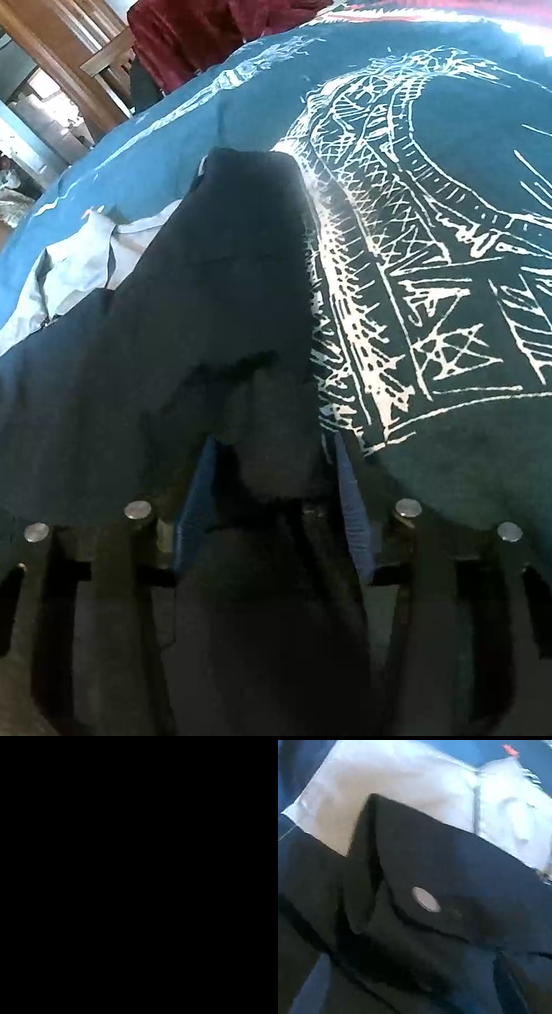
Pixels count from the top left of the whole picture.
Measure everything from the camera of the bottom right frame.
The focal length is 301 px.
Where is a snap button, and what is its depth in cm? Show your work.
Pixel: (425, 899)
Endpoints: (413, 887), (438, 912)
Apparent size = sqrt((438 - 413)^2 + (912 - 887)^2) = 35 px
Real size: about 1.9 cm
Distance = focal length * real size / apparent size = 301 * 1.9 / 35 = 16.3 cm
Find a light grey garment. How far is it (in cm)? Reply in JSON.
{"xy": [417, 782], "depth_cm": 22.0}
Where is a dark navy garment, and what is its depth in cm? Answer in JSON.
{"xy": [456, 894], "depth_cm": 17.9}
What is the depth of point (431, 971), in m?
0.145
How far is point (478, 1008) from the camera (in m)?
0.148
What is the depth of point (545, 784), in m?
0.384
